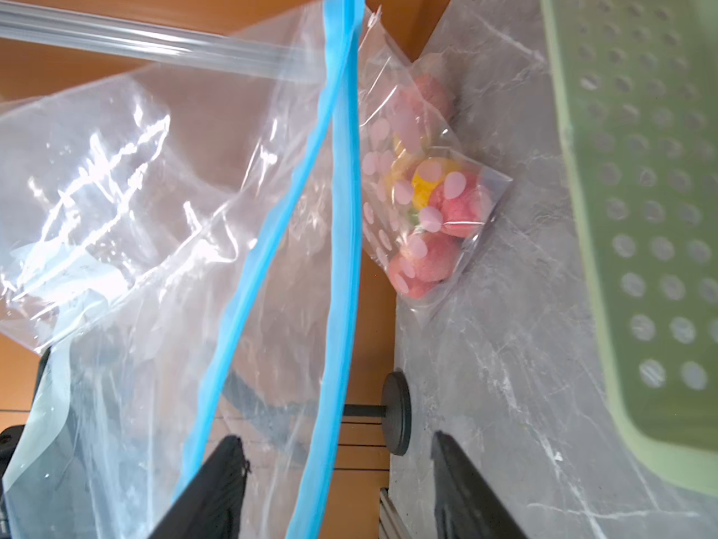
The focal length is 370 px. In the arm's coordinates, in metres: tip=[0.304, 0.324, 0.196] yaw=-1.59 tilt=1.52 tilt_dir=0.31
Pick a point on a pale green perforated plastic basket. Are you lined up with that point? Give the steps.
Pale green perforated plastic basket: pixel (715, 44)
Spot straight below the gripper: (688, 478)
Offset right in the image ~ 0.064 m
Offset up in the image ~ 0.161 m
Image right, in the arm's axes = (cos(yaw), sin(yaw)) = (cos(-1.59), sin(-1.59)) = (-0.019, -1.000)
Image up, in the arm's axes = (-sin(yaw), cos(yaw)) = (1.000, -0.019)
Move = offset right * image right + offset up * image up = 0.064 * (-0.019, -1.000) + 0.161 * (1.000, -0.019) = (0.160, -0.067) m
New position = tip + move = (0.304, 0.324) + (0.160, -0.067) = (0.464, 0.257) m
Distance to move = sqrt(0.160**2 + (-0.067)**2) = 0.173 m
Lined up (within 0.02 m)? 0.173 >= 0.02, so no
